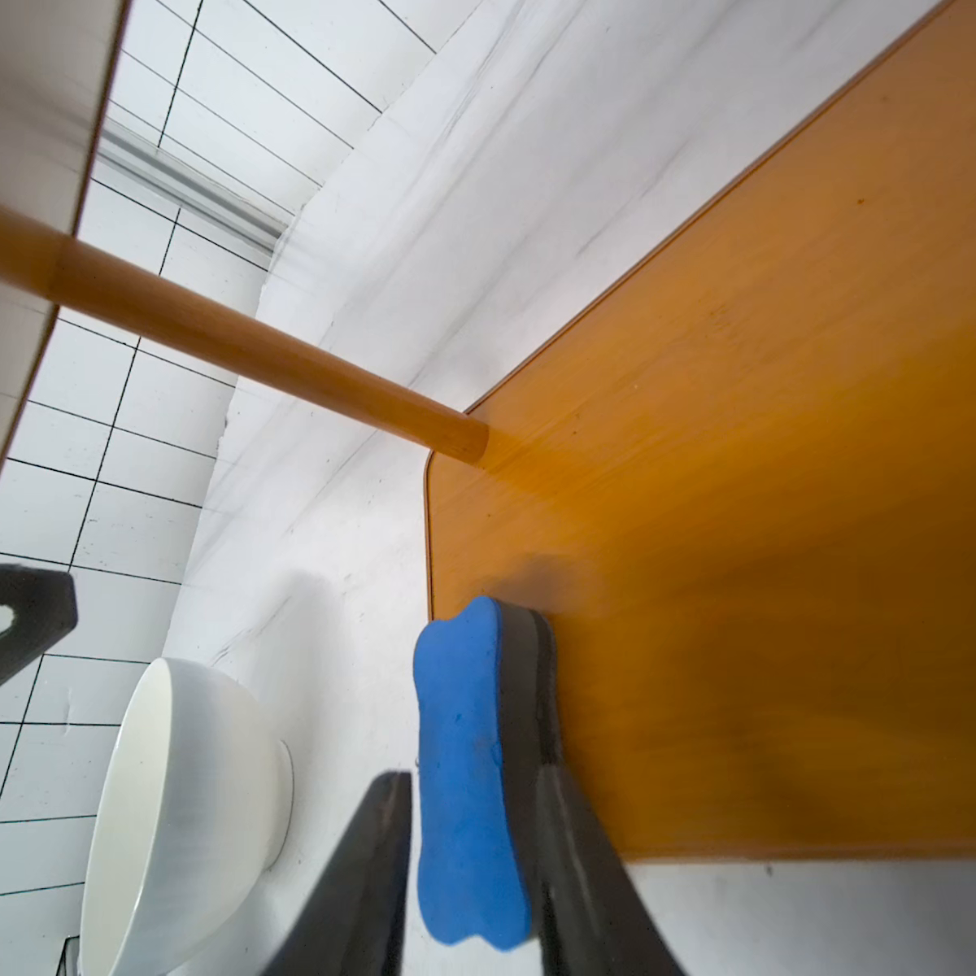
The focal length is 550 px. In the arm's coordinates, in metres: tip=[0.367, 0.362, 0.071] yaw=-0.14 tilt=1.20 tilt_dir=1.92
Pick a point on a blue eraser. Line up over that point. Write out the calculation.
Blue eraser: pixel (473, 899)
Where the gripper would land: (637, 804)
Offset right in the picture ≈ -0.029 m
Offset up in the picture ≈ -0.017 m
Picture right, in the arm's axes = (cos(yaw), sin(yaw)) = (cos(-0.14), sin(-0.14)) = (0.990, -0.140)
Picture up, in the arm's axes = (-sin(yaw), cos(yaw)) = (0.140, 0.990)
Move = offset right × picture right + offset up × picture up = -0.029 × (0.990, -0.140) + (-0.017) × (0.140, 0.990) = (-0.031, -0.013) m
Goal = tip + move = (0.367, 0.362) + (-0.031, -0.013) = (0.336, 0.349) m
Length of the move = √((-0.031)² + (-0.013)²) = 0.034 m
Lined up before moving (within 0.02 m)? 0.034 ≥ 0.02, so no
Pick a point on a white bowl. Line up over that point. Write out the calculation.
White bowl: pixel (197, 787)
Where the gripper would land: (637, 804)
Offset right in the picture ≈ -0.165 m
Offset up in the picture ≈ 0.005 m
Picture right, in the arm's axes = (cos(yaw), sin(yaw)) = (cos(-0.14), sin(-0.14)) = (0.990, -0.140)
Picture up, in the arm's axes = (-sin(yaw), cos(yaw)) = (0.140, 0.990)
Move = offset right × picture right + offset up × picture up = -0.165 × (0.990, -0.140) + 0.005 × (0.140, 0.990) = (-0.163, 0.028) m
Goal = tip + move = (0.367, 0.362) + (-0.163, 0.028) = (0.204, 0.390) m
Length of the move = √((-0.163)² + 0.028²) = 0.165 m
Lined up before moving (within 0.02 m)? 0.165 ≥ 0.02, so no
